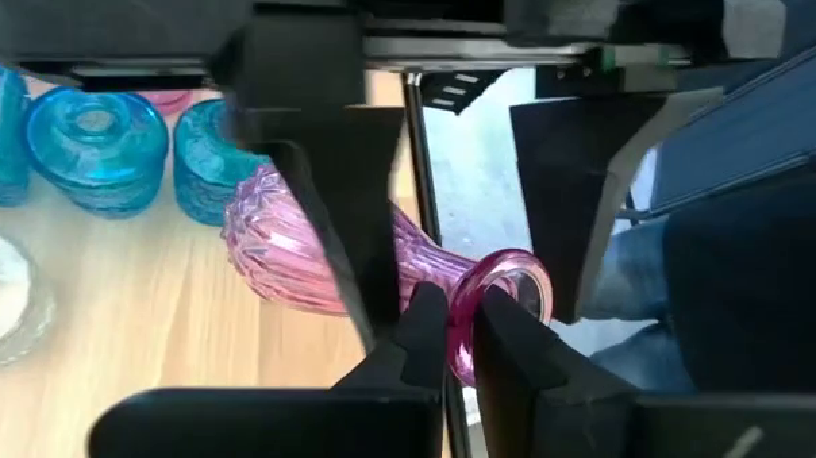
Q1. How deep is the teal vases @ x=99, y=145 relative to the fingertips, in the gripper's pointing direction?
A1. 14.1 cm.

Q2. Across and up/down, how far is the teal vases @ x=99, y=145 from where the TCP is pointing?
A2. 18.3 cm left and 1.5 cm up.

